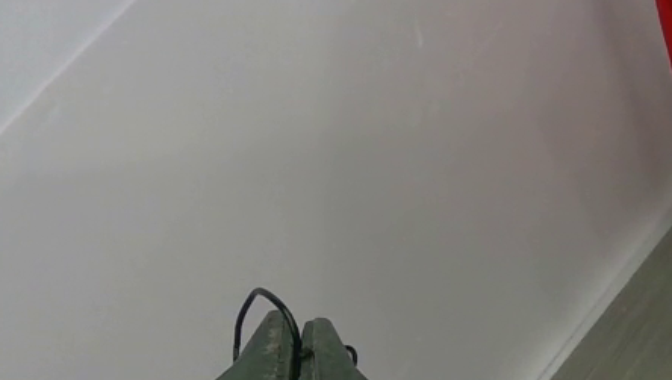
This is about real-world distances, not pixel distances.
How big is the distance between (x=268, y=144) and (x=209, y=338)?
184 millimetres

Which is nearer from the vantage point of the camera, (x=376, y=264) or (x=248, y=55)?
(x=248, y=55)

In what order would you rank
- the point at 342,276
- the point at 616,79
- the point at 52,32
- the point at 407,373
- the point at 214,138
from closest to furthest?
the point at 52,32
the point at 214,138
the point at 342,276
the point at 407,373
the point at 616,79

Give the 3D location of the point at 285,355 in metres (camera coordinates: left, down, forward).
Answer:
(0.009, 0.029, 0.113)

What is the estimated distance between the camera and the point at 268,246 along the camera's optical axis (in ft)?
1.976

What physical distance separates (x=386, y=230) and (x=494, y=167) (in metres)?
0.140

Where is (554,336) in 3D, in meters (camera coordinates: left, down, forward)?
(-0.255, 0.172, 0.764)

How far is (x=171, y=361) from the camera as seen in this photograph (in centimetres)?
57.3

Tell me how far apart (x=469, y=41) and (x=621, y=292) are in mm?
341

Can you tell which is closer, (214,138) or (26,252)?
(26,252)

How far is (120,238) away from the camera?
54.6 cm

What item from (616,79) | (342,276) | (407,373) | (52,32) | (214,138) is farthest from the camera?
(616,79)

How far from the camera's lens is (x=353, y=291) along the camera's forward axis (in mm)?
644

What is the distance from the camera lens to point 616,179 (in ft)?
2.552

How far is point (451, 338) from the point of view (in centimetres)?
70.1

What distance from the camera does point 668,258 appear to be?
754 mm

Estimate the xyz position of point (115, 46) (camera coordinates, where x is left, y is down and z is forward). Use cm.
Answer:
(17.8, -11.5, 53.0)

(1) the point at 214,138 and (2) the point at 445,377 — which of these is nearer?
(1) the point at 214,138

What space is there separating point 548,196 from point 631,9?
22.6 centimetres

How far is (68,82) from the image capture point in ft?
1.696

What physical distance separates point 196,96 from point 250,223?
12.2 cm

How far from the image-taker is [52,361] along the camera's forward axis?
20.86 inches

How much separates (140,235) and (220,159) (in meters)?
0.096
